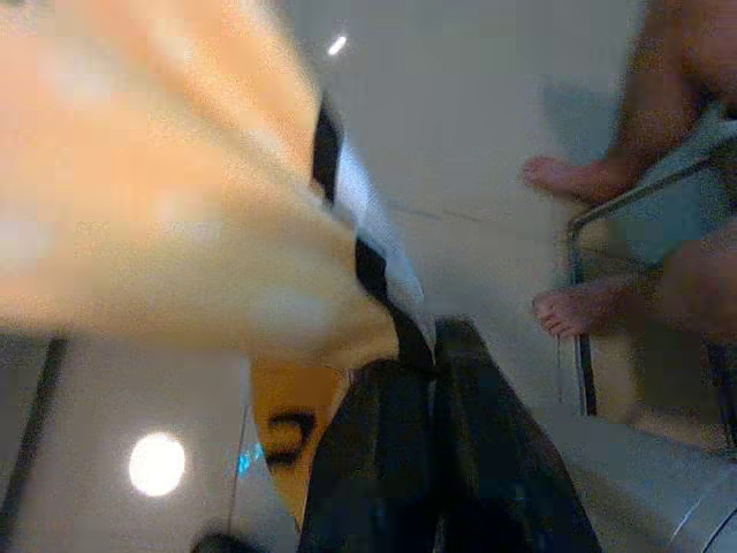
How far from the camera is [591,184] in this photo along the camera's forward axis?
876mm

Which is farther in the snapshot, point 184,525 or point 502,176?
point 502,176

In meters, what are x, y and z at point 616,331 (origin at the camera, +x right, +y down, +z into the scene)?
(0.481, 0.111, 0.919)

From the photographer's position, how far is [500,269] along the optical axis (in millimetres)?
883

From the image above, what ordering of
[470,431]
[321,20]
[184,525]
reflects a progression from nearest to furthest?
1. [470,431]
2. [184,525]
3. [321,20]

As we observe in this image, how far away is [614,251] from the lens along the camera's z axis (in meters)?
0.957

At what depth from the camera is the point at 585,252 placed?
0.937 meters

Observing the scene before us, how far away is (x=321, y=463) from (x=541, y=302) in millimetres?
885

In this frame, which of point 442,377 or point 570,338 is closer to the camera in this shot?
point 442,377

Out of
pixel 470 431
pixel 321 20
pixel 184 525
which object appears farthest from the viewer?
pixel 321 20

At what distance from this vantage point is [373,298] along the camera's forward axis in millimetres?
79

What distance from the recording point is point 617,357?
90.8cm

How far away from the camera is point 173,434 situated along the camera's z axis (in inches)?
25.26

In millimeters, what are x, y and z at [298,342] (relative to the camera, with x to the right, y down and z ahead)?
(-12, 11, 75)

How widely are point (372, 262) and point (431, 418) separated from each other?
0.027 meters

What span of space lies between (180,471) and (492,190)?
718 mm

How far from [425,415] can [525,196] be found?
3.083 ft

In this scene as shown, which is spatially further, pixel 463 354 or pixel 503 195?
pixel 503 195

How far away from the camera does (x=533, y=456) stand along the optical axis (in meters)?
0.064

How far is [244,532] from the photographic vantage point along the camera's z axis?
2.096 ft

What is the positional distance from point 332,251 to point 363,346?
1.6 centimetres

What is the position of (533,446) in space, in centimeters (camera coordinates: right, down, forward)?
(2.3, 2.4, 6.6)

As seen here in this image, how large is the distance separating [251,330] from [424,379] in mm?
28
